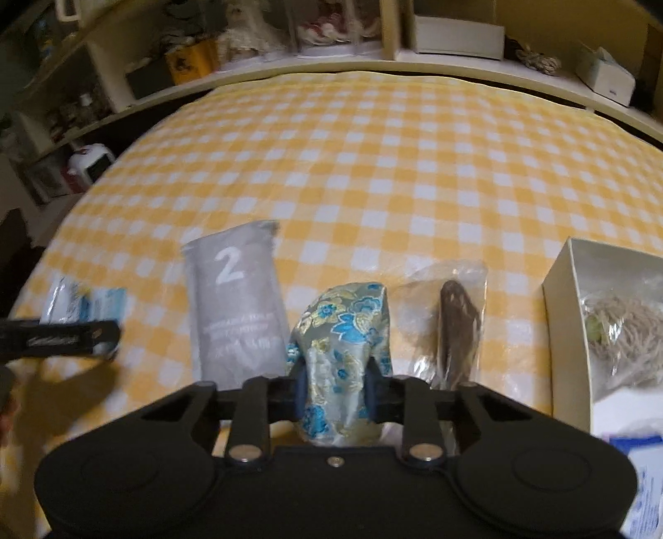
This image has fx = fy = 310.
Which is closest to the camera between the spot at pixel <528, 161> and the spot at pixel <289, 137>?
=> spot at pixel <528, 161>
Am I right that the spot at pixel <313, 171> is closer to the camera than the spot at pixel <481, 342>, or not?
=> no
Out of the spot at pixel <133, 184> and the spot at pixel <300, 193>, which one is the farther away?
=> spot at pixel <133, 184>
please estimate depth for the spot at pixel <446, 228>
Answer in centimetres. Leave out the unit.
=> 23.7
